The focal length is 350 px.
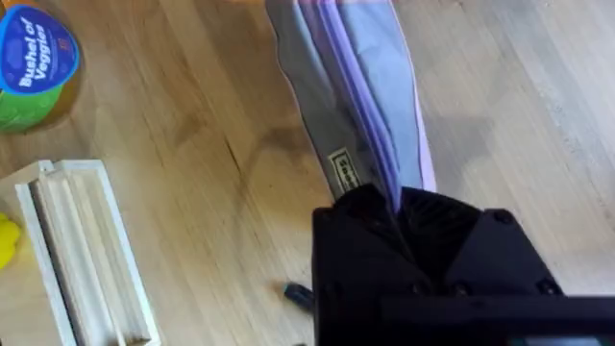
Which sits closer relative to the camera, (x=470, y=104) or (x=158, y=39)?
(x=470, y=104)

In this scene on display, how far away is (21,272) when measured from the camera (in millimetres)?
291

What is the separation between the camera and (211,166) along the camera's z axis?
31.1 centimetres

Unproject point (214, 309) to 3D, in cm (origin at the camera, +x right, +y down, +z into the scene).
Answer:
(-8.1, 12.0, 31.4)

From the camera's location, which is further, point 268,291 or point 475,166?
point 268,291

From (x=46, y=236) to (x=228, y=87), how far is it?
0.20 metres

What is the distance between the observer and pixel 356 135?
192 millimetres

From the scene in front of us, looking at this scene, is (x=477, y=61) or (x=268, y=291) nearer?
(x=477, y=61)

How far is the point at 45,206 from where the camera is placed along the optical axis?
0.30 meters

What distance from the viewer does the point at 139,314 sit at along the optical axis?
1.066ft

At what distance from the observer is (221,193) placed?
12.20 inches

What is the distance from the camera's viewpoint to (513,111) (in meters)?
0.26

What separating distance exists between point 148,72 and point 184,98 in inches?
1.79

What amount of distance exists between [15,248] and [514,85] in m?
0.41

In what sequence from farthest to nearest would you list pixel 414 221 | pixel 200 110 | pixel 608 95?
pixel 200 110, pixel 608 95, pixel 414 221

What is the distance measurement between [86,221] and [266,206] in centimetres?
17.0

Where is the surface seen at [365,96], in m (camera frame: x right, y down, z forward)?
(0.032, -0.042, 0.183)

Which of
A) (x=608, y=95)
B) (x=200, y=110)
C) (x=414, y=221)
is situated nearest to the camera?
(x=414, y=221)

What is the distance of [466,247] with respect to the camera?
0.15 meters

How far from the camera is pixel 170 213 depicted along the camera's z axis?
32.2 centimetres

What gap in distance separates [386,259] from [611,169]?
0.21m

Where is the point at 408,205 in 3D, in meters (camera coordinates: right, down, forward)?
(0.053, 0.014, 0.178)

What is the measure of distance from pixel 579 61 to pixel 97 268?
1.387ft
